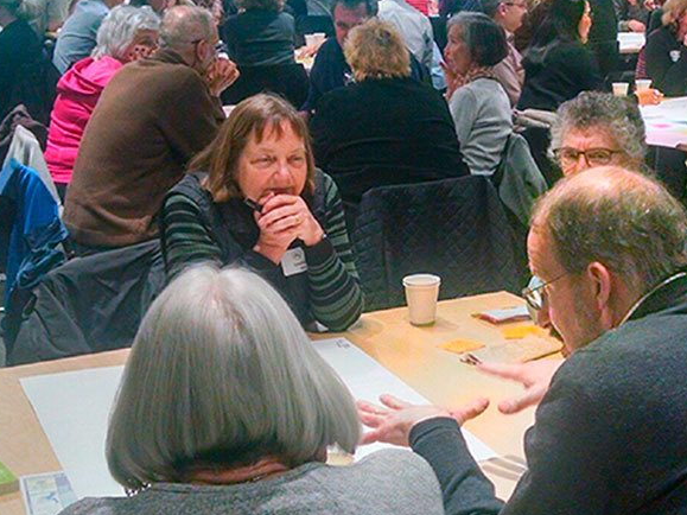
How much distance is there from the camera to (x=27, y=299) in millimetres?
3596

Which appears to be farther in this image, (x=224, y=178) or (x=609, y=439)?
(x=224, y=178)

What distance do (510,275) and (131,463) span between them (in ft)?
7.44

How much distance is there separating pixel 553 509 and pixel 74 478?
0.89 metres

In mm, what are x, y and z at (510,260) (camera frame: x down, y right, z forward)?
(9, 498, 3569)

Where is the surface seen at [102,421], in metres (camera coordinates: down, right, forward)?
(0.31, -0.45, 2.30)

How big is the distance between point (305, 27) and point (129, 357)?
873 cm

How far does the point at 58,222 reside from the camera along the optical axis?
12.2 ft

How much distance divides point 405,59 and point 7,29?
3.73 m

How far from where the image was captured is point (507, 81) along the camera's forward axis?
245 inches

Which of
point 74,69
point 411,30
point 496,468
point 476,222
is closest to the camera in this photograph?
point 496,468

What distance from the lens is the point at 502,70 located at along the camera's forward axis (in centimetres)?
619

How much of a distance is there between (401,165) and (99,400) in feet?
6.44

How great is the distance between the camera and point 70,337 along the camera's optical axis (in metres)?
2.88

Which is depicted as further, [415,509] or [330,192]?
[330,192]

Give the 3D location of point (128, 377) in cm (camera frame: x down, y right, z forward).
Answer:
(14, -25, 147)

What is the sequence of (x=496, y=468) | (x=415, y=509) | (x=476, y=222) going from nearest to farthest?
(x=415, y=509) → (x=496, y=468) → (x=476, y=222)

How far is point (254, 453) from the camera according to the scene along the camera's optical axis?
1.43 m

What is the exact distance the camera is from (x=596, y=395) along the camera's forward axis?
4.88ft

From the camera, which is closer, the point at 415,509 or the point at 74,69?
the point at 415,509

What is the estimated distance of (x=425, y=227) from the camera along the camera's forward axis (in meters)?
3.52

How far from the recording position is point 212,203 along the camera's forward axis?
114 inches

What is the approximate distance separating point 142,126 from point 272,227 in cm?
146
